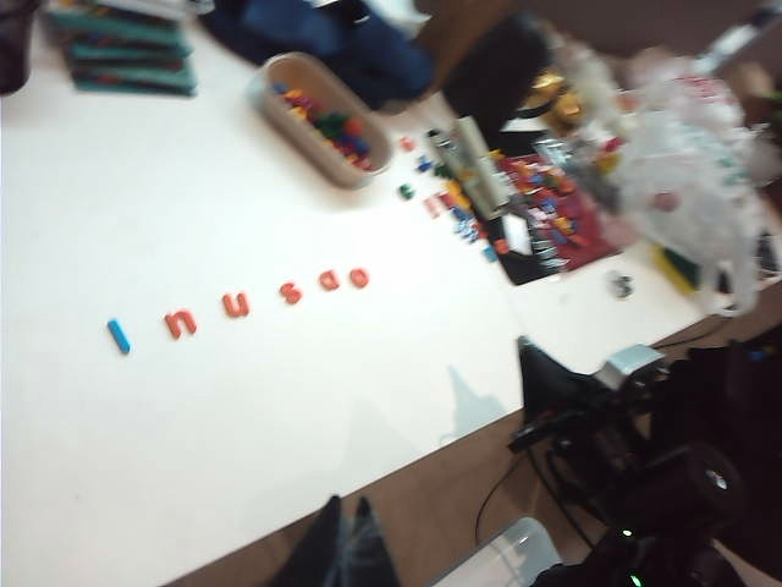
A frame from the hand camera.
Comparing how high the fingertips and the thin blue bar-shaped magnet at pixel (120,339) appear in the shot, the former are lower.
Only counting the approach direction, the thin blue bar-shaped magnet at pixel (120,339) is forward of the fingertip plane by 0.328 metres.
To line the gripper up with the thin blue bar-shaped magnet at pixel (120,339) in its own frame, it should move 0.232 metres to the left and 0.182 metres down.
